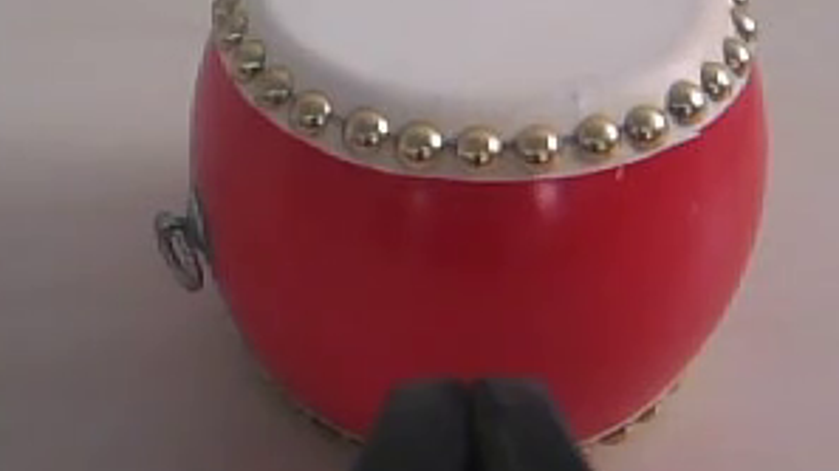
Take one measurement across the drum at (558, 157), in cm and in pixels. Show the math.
Real span ≈ 13.3 cm
Edge pixels: (191, 153), (767, 160)
Span in the image = √((767 - 191)² + (160 - 153)²) = 576 px
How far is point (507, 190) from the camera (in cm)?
27.5
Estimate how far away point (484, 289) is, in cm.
28.4
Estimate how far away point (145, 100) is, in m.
0.46
